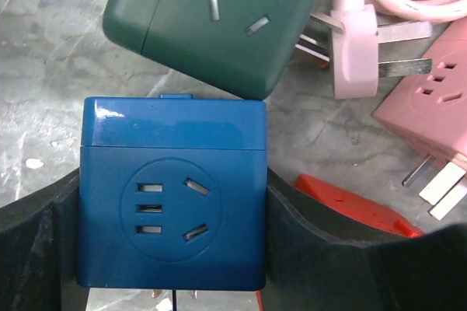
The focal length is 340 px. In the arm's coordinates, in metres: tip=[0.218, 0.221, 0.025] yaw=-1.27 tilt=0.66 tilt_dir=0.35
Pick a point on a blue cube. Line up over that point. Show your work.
Blue cube: at (173, 179)
Where the gripper would land: (177, 165)
Error right in the image ≈ 0.002 m
Error up in the image ≈ 0.011 m, after correcting for the viewing angle (in raw pixels, the point is below the landing spot)
Image right, in the arm's axes = (cos(yaw), sin(yaw)) = (cos(-1.27), sin(-1.27)) = (0.296, -0.955)
Image up, in the arm's axes = (-sin(yaw), cos(yaw)) = (0.955, 0.296)
Move = error right · image right + error up · image up = 0.002 · (0.296, -0.955) + 0.011 · (0.955, 0.296) = (0.011, 0.001) m
Target = tip + move = (0.218, 0.221) + (0.011, 0.001) = (0.229, 0.222) m
Distance to move = √(0.011² + 0.001²) = 0.011 m
Lined up to begin with (within 0.02 m)? 0.011 < 0.02, so yes
